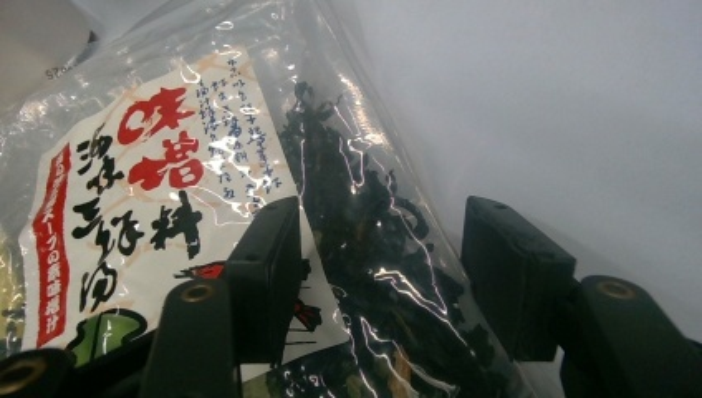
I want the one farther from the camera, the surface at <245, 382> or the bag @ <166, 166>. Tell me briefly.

the bag @ <166, 166>

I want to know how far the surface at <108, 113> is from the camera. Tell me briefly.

143 mm or so.

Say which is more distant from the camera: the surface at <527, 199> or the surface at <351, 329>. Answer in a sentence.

The surface at <527, 199>, it's more distant.

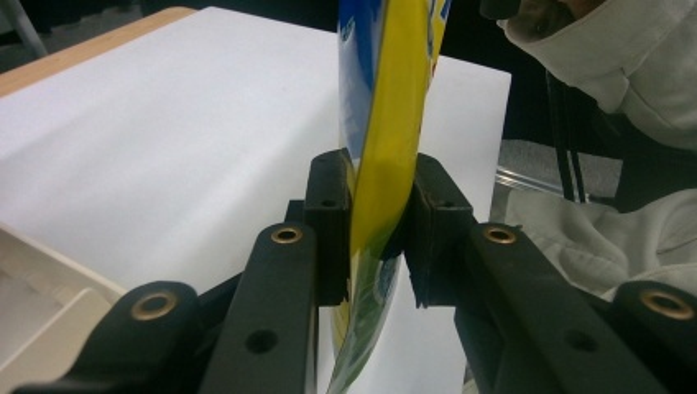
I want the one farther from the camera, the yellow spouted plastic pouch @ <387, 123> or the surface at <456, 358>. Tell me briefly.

the surface at <456, 358>

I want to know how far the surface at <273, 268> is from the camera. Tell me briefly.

67 mm or so.

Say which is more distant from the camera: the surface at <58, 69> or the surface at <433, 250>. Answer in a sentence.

The surface at <58, 69>, it's more distant.

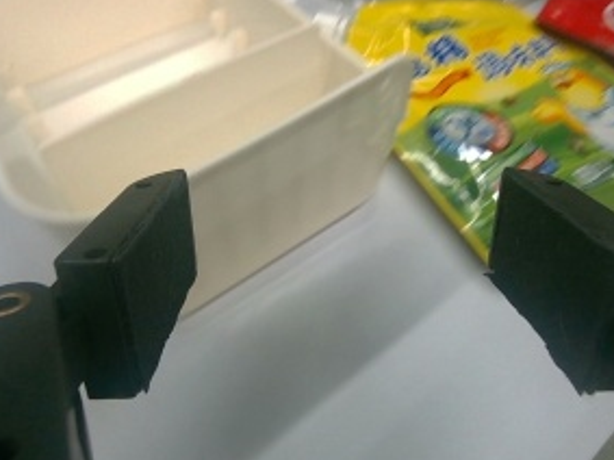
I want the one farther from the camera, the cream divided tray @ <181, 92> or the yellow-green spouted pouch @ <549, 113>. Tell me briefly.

the yellow-green spouted pouch

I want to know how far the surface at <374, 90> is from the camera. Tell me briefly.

149 mm or so.

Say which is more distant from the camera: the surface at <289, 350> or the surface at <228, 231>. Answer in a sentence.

The surface at <289, 350>, it's more distant.

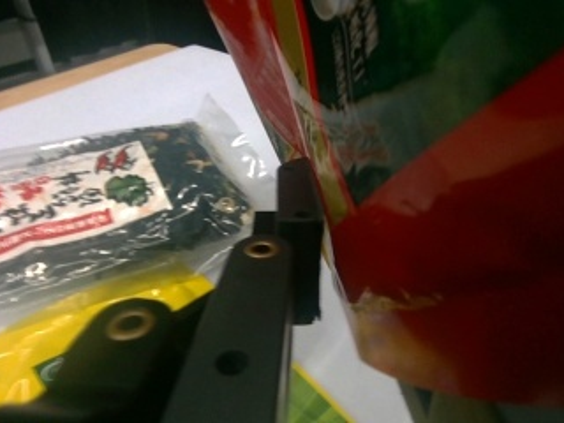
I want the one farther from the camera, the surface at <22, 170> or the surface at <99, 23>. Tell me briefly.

the surface at <99, 23>

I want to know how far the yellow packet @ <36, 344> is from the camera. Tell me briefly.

186 mm or so.

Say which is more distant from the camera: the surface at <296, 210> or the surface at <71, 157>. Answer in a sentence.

The surface at <71, 157>, it's more distant.

